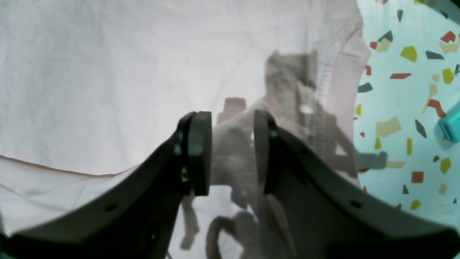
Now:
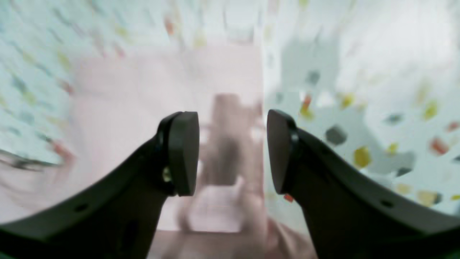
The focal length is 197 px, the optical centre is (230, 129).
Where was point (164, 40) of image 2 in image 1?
out of view
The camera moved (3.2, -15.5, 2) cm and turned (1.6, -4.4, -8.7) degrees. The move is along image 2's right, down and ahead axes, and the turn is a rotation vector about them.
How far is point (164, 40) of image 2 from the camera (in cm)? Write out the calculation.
In image 1: out of view, so can't triangulate
Depth by eye ≈ 19.7 cm
